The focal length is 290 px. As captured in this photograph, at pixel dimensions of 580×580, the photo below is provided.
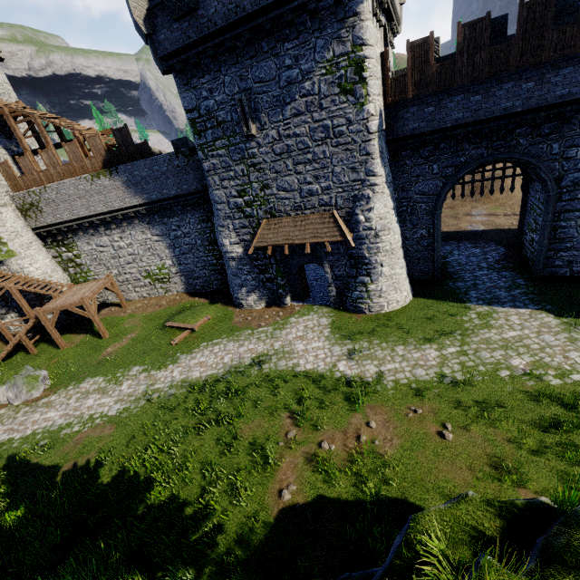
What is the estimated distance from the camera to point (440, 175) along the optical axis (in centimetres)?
1541

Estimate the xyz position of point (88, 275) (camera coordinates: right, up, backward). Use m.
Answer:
(-16.92, 1.18, -24.33)

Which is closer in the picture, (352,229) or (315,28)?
(315,28)

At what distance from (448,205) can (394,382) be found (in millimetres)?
26239

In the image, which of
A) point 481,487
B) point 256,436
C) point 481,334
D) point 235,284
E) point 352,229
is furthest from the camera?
point 235,284

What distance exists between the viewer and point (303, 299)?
1916 centimetres

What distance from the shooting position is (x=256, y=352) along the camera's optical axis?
15438 mm

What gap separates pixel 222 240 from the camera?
1867 centimetres

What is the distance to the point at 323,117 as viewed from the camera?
1321cm

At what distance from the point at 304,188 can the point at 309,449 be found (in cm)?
1194

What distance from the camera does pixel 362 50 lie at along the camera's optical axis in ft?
37.9

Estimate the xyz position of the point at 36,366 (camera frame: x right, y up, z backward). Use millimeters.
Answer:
(-16595, -5017, -19000)

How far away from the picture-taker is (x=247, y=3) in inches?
464

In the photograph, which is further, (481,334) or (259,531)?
(481,334)

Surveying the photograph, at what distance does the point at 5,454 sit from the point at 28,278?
13112mm

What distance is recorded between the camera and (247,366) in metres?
14.6

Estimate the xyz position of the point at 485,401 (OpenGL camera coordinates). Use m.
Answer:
(6.84, -3.89, -10.16)

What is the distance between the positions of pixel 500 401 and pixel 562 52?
1359cm

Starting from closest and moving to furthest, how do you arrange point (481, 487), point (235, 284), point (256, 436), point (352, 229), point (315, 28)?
point (481, 487) < point (256, 436) < point (315, 28) < point (352, 229) < point (235, 284)

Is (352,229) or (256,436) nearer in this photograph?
(256,436)

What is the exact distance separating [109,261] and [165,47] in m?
15.9

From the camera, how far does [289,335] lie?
16.2m

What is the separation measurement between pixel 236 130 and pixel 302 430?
569 inches
